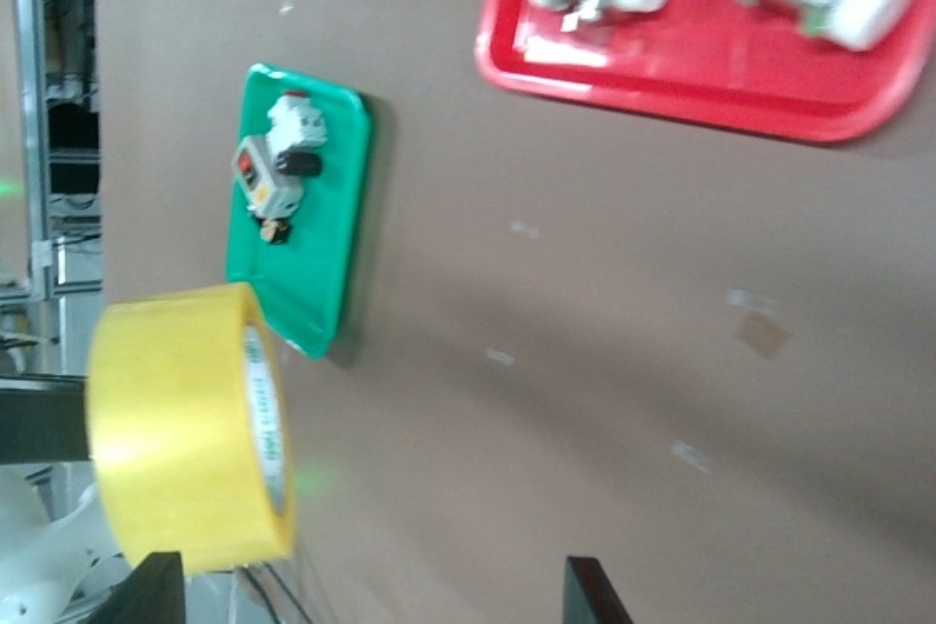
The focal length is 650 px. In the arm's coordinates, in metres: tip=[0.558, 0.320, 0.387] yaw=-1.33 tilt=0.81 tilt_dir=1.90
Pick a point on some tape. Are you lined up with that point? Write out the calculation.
Tape: at (186, 426)
Going straight down, the gripper lands at: (824, 346)
Gap right in the picture ≈ -0.082 m
Gap up in the picture ≈ 0.022 m (measured in the arm's xy plane; from this camera angle, the point appears below the landing spot)
Picture right, in the arm's axes = (cos(yaw), sin(yaw)) = (cos(-1.33), sin(-1.33)) = (0.238, -0.971)
Picture up, in the arm's axes = (-sin(yaw), cos(yaw)) = (0.971, 0.238)
Move = gap right × picture right + gap up × picture up = -0.082 × (0.238, -0.971) + 0.022 × (0.971, 0.238) = (0.002, 0.085) m
New position = tip + move = (0.558, 0.320) + (0.002, 0.085) = (0.560, 0.405) m
Distance to move = √(0.002² + 0.085²) = 0.085 m
Lined up (within 0.02 m)? 0.085 ≥ 0.02, so no
